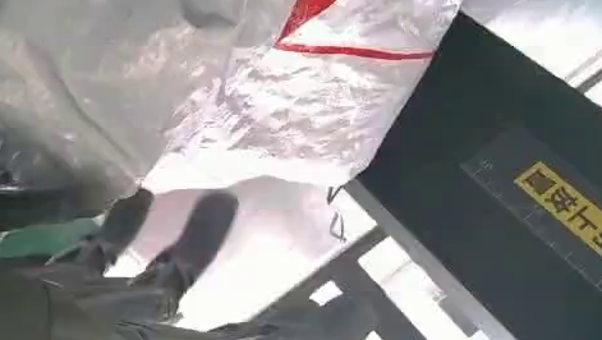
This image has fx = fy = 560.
Relative to the camera, point column 249, row 285 sits at a depth of 58 cm.
Relative to the camera, point column 254, row 271 sits at a depth of 56 cm.
Relative to the camera, point column 395, row 331 sits at a depth of 212 cm.
